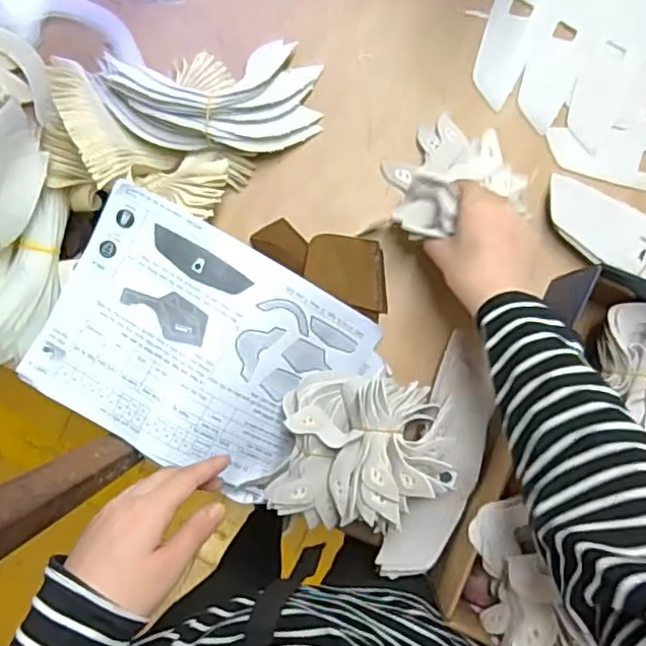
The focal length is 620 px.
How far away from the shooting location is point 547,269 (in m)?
0.637

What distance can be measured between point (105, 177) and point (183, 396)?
0.691 feet

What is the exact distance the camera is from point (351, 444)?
57.4cm

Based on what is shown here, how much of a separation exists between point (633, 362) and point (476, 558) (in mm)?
216

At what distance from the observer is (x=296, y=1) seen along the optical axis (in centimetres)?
64.2

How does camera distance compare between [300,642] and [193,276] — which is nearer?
[300,642]

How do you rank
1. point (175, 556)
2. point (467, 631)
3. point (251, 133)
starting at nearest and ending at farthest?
point (175, 556)
point (467, 631)
point (251, 133)

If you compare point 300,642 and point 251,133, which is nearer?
point 300,642

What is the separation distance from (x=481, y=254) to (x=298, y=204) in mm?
213

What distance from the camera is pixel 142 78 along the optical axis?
57.5 cm

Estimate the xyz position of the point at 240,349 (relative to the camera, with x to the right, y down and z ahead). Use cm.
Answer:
(-7.8, 2.5, 57.6)

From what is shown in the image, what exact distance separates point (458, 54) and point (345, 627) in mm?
543

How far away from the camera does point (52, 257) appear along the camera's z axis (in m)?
0.571

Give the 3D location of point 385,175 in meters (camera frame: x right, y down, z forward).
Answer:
(0.063, -0.151, 0.645)

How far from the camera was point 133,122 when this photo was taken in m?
0.584

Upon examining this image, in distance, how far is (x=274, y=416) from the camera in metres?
0.605

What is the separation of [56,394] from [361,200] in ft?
1.170

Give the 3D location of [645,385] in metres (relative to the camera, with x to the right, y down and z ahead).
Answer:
(0.273, 0.053, 0.548)

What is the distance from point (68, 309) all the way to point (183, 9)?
1.092ft

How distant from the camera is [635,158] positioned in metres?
0.645

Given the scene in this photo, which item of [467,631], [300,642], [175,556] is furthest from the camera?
[467,631]

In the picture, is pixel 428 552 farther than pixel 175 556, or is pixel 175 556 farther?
pixel 428 552

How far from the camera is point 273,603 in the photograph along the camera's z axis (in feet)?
1.484
